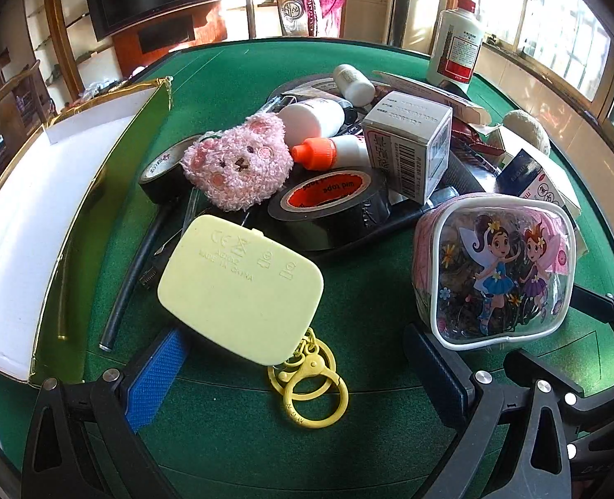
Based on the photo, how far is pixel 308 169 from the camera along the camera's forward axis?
0.135m

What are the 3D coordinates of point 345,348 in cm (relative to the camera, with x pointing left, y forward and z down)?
(-1.8, 10.7, 4.4)

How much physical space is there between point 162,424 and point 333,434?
0.077 metres

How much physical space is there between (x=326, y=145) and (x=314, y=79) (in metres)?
0.216

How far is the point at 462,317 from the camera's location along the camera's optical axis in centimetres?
9.3

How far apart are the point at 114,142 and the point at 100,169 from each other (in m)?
0.128

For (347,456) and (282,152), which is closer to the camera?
(347,456)

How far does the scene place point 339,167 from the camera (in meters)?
0.135

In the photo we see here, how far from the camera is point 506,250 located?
8.7cm

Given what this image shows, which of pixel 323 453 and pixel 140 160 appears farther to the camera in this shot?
pixel 140 160

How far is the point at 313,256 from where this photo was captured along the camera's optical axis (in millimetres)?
121

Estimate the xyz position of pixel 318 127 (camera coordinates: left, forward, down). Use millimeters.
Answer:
(-8, 147, -77)

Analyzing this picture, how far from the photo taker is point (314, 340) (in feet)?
0.330

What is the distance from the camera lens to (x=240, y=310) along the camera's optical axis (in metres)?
0.084

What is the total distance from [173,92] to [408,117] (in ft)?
1.073

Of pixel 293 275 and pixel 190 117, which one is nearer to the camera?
pixel 293 275

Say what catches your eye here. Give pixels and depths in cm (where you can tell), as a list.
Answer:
- green table (383,306): 11.9 cm
- clear fairy-print pouch (494,270)
- pink plush bear (238,161): 11.3 cm
- black rod (136,274): 11.8 cm
- yellow key ring (309,388)
- pale yellow case (240,287): 8.6 cm

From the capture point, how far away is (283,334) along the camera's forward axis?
0.083m
